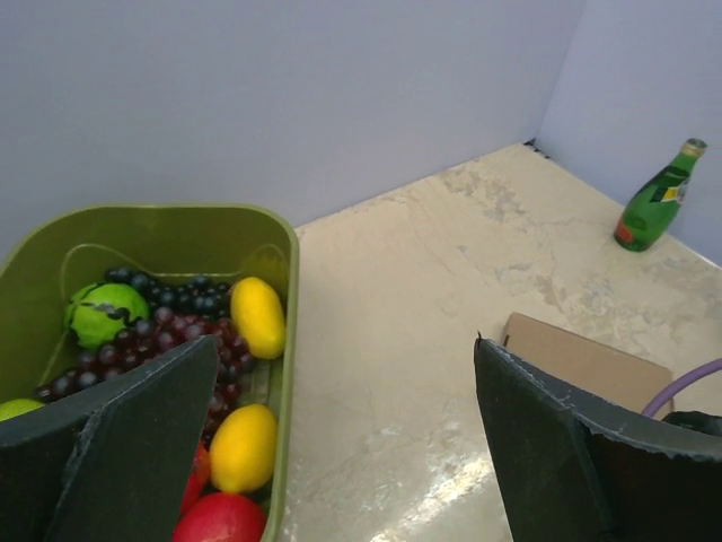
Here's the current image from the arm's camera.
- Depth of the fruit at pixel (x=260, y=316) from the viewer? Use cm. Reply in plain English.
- That's 49.3 cm.
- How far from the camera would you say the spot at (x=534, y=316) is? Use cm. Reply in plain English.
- Close to 62.3 cm.
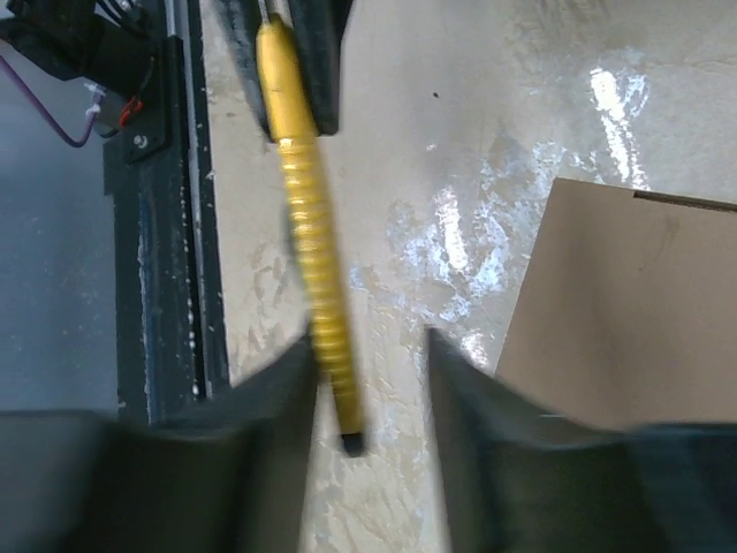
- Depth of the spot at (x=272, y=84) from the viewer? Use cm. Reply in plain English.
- That's 10.5 cm.
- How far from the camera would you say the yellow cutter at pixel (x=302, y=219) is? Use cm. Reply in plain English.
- Close to 11.2 cm.
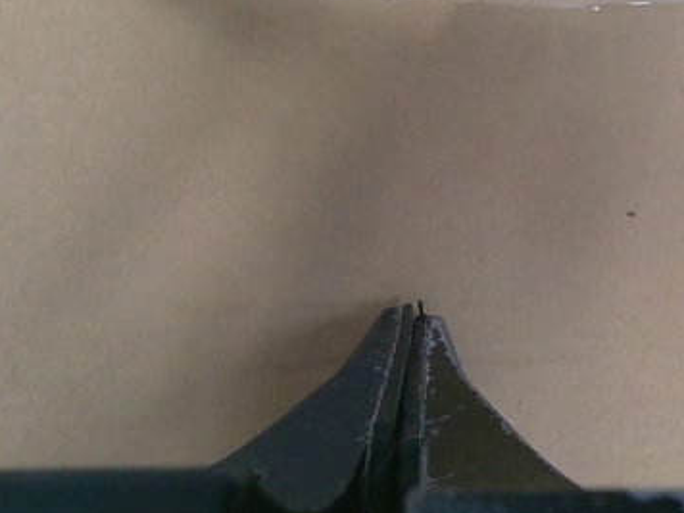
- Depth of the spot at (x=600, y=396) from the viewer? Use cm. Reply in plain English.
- That's 15.5 cm.
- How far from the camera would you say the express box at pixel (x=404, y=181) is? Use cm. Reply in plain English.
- Close to 15.5 cm.
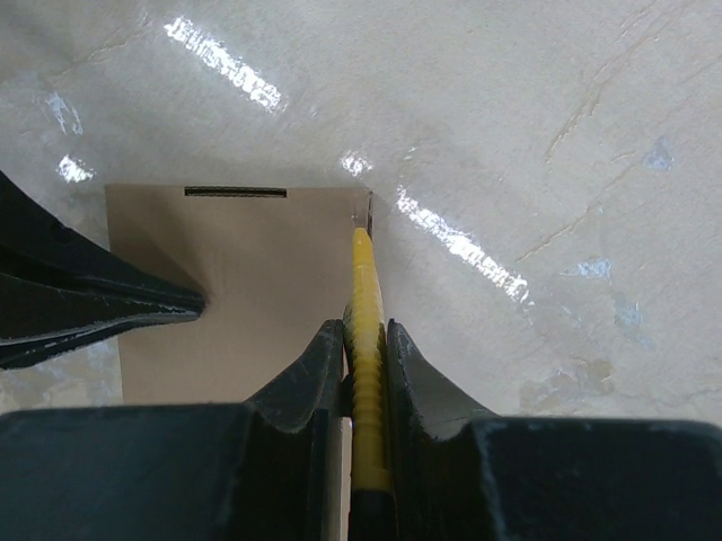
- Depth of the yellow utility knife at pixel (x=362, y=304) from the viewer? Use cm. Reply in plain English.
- That's 14.1 cm.
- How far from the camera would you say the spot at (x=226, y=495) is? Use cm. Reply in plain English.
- Close to 3.4 cm.
